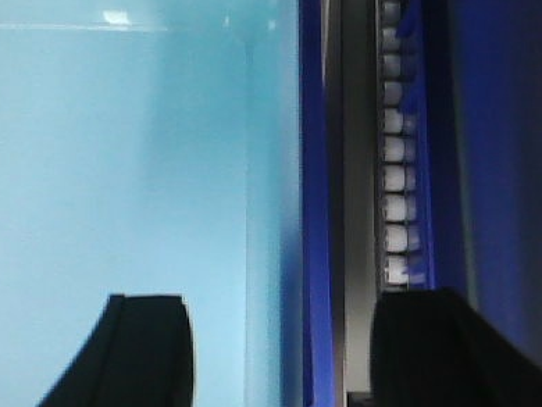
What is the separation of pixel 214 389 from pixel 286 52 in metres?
0.127

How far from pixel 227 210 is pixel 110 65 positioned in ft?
0.206

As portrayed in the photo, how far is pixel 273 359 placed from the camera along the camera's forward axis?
0.409 feet

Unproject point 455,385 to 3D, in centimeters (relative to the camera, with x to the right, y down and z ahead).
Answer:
(2.3, 2.2, 8.7)

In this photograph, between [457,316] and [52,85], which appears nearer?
[457,316]

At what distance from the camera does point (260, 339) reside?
8.59 inches

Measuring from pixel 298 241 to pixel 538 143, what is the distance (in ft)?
0.377

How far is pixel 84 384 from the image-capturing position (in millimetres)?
89

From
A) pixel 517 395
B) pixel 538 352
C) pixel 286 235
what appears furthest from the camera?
pixel 538 352

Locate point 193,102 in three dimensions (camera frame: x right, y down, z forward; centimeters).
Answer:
(-2.6, -3.4, 22.7)

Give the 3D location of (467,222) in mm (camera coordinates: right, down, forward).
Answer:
(58, 6, 204)

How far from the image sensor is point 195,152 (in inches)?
8.78

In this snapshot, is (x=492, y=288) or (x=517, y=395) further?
(x=492, y=288)

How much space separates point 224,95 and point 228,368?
9.0 cm

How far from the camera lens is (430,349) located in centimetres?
9.4

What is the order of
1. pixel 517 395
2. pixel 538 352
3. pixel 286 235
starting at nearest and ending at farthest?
pixel 517 395 → pixel 286 235 → pixel 538 352

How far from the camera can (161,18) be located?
228 mm

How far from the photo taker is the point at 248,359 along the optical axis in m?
0.227

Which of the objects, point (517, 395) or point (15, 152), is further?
point (15, 152)

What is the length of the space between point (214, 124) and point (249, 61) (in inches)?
1.00

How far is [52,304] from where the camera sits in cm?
21.7

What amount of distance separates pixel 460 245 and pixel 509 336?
28mm

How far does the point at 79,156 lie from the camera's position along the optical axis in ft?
0.720
